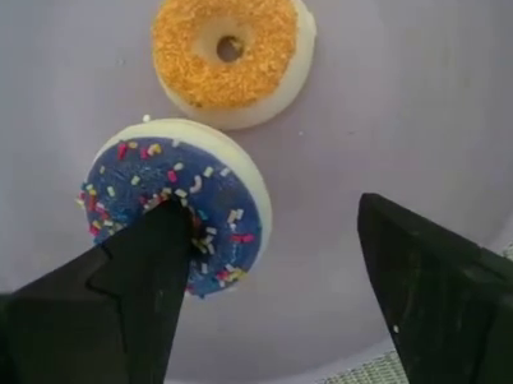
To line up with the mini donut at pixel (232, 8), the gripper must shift left.
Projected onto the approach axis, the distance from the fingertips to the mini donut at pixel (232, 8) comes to 0.029 m.
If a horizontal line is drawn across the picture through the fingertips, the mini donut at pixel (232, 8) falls above it.
